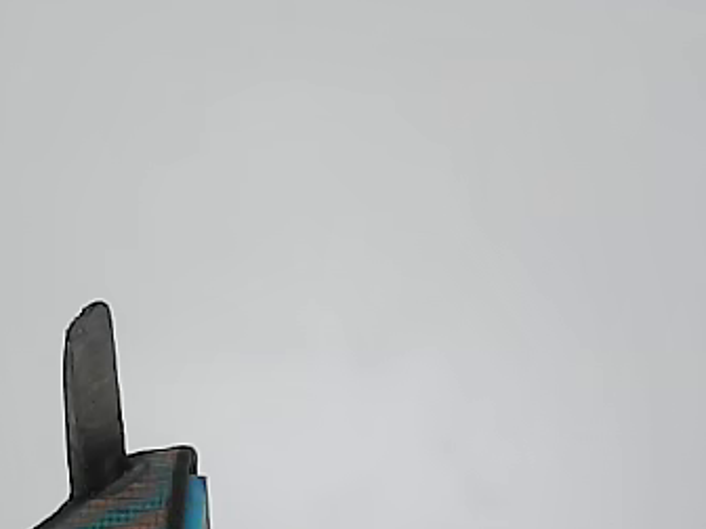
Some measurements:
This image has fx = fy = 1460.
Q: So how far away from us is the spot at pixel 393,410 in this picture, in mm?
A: About 297 mm.
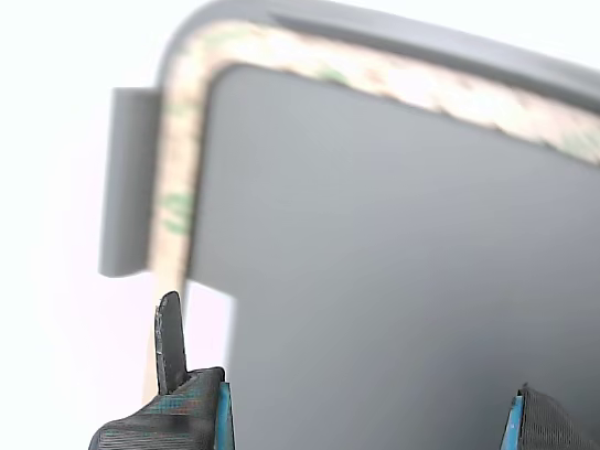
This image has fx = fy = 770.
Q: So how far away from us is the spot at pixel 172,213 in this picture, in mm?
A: About 214 mm.
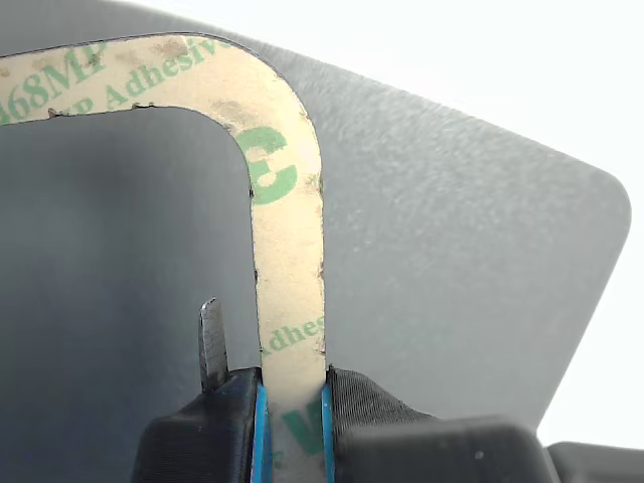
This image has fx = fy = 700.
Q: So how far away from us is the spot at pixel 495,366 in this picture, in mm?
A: About 203 mm.
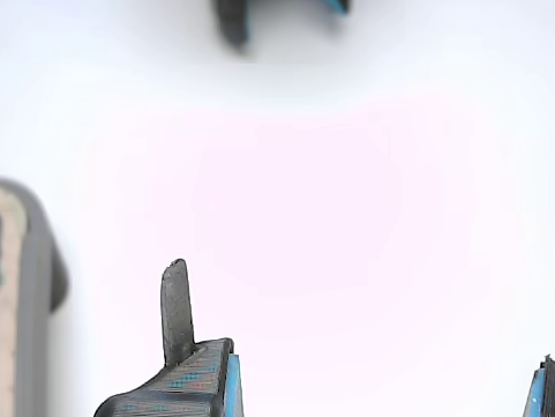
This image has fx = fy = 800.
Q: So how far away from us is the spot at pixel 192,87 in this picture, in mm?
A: About 446 mm.
